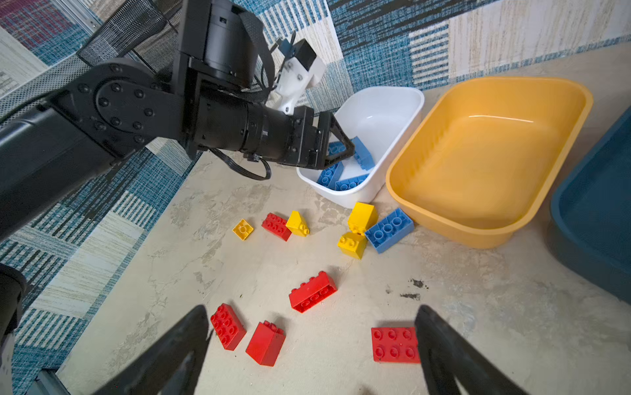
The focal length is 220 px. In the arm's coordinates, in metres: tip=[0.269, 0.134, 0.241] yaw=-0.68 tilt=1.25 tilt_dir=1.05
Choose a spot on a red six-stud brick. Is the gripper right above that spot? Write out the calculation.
Red six-stud brick: pixel (392, 344)
Where the gripper would land: (398, 376)
Error right in the picture: about 0.003 m
Error up in the picture: about 0.026 m
Picture right, in the arm's axes = (cos(yaw), sin(yaw)) = (cos(-0.68), sin(-0.68)) = (0.778, -0.629)
Picture up, in the arm's axes = (-sin(yaw), cos(yaw)) = (0.629, 0.778)
Move = error right * picture right + error up * picture up = 0.003 * (0.778, -0.629) + 0.026 * (0.629, 0.778) = (0.019, 0.018) m
New position = tip + move = (0.269, 0.134) + (0.019, 0.018) = (0.288, 0.152) m
Distance to move = sqrt(0.019^2 + 0.018^2) = 0.026 m
Lined up (within 0.02 m)? 0.026 >= 0.02, so no
